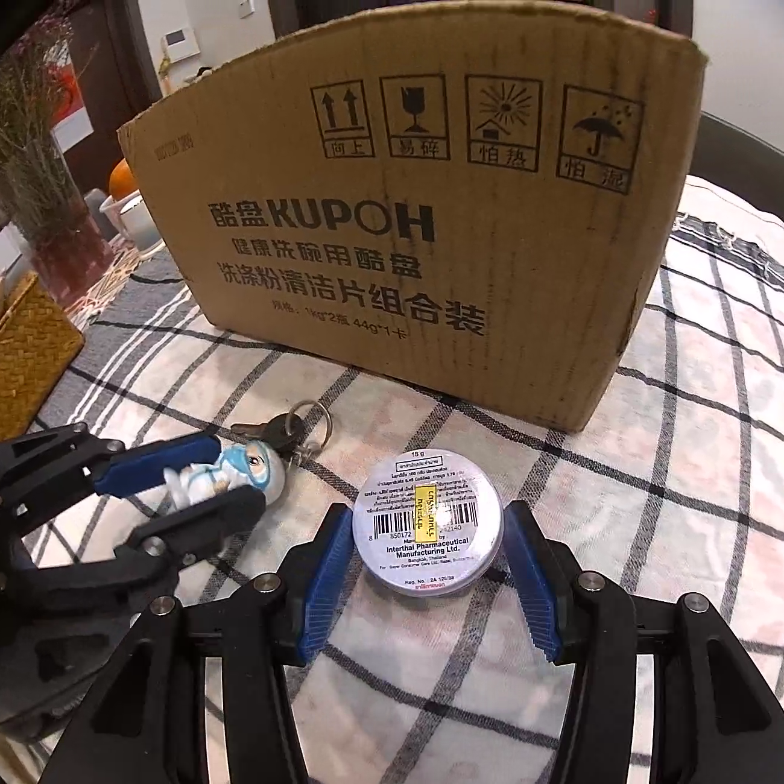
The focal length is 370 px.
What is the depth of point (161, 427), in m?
0.180
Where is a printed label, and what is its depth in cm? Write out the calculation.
Pixel: (429, 529)
Endpoints: (424, 485), (426, 543)
Apparent size = sqrt((426 - 424)^2 + (543 - 485)^2) = 58 px
Physical size: about 1.9 cm
Distance = focal length * physical size / apparent size = 370 * 1.9 / 58 = 12.1 cm
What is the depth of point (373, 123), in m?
0.071
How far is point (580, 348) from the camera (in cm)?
10.9
